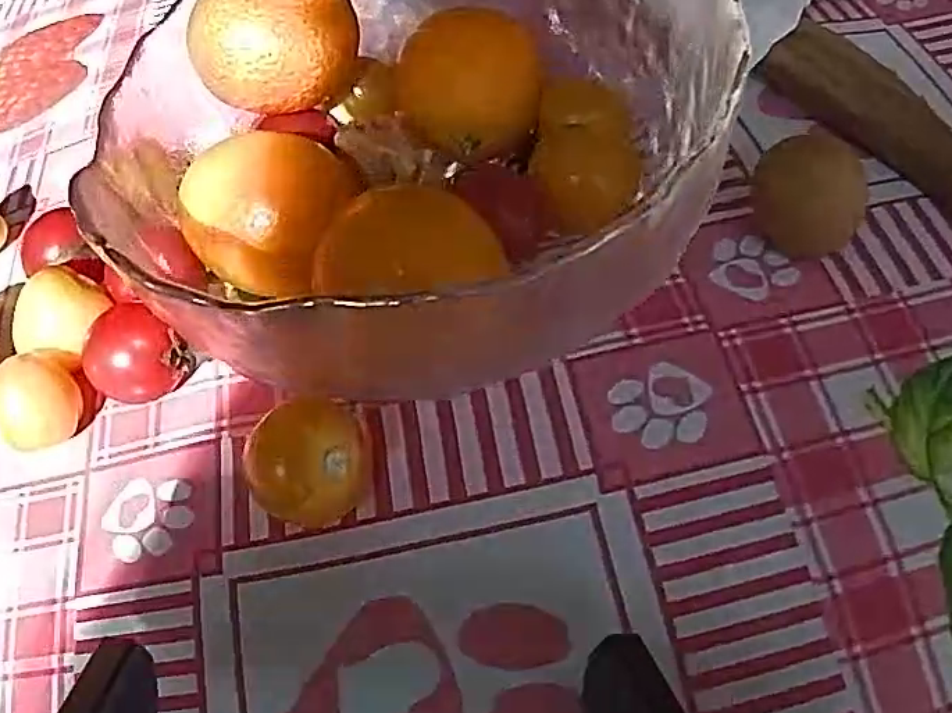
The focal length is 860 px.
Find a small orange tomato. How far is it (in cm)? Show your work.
Pixel: (306, 463)
Edge pixels: (305, 398), (305, 527)
Apparent size = 527 − 398 = 129 px
Real size ≈ 2.1 cm
Depth = focal length × real size / apparent size = 860 × 2.1 / 129 = 14.0 cm
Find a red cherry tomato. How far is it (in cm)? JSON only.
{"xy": [136, 357], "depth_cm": 16.2}
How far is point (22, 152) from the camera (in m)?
0.242
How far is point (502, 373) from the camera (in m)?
0.147
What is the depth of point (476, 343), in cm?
12.6
